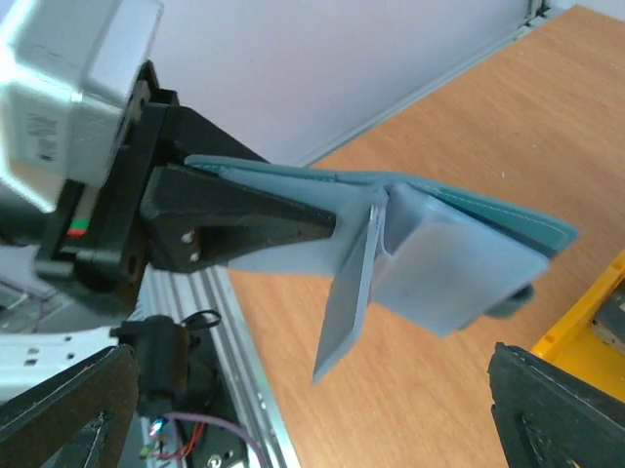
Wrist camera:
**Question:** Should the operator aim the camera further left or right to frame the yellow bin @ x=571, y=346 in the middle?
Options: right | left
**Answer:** right

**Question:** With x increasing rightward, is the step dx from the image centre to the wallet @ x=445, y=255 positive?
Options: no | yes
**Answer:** yes

